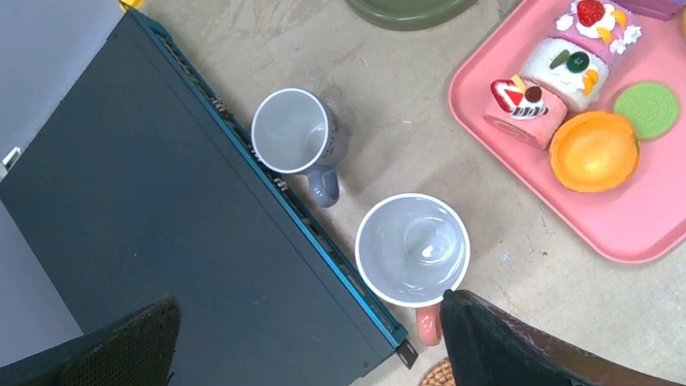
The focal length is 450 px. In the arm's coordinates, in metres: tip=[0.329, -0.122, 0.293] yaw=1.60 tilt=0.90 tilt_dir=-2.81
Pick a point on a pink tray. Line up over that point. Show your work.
Pink tray: pixel (633, 220)
Going straight down, the gripper lands at: (432, 258)
Offset right in the image: about 0.157 m
Offset up in the image: about 0.033 m
Image right, in the arm's axes = (cos(yaw), sin(yaw)) = (cos(1.60), sin(1.60)) = (-0.029, 1.000)
Image up, in the arm's axes = (-sin(yaw), cos(yaw)) = (-1.000, -0.029)
Move = offset right * image right + offset up * image up = 0.157 * (-0.029, 1.000) + 0.033 * (-1.000, -0.029) = (-0.038, 0.156) m
New position = tip + move = (0.329, -0.122) + (-0.038, 0.156) = (0.291, 0.034) m
Distance to move = sqrt((-0.038)^2 + 0.156^2) = 0.161 m
Lined up before moving (within 0.02 m)? 0.161 >= 0.02, so no
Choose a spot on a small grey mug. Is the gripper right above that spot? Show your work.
Small grey mug: pixel (299, 140)
Going straight down, the gripper lands at: (432, 258)
Offset right in the image: about -0.102 m
Offset up in the image: about 0.099 m
Image right, in the arm's axes = (cos(yaw), sin(yaw)) = (cos(1.60), sin(1.60)) = (-0.029, 1.000)
Image up, in the arm's axes = (-sin(yaw), cos(yaw)) = (-1.000, -0.029)
Move = offset right * image right + offset up * image up = -0.102 * (-0.029, 1.000) + 0.099 * (-1.000, -0.029) = (-0.096, -0.105) m
New position = tip + move = (0.329, -0.122) + (-0.096, -0.105) = (0.233, -0.227) m
Distance to move = sqrt((-0.096)^2 + (-0.105)^2) = 0.142 m
Lined up (within 0.02 m)? 0.142 >= 0.02, so no
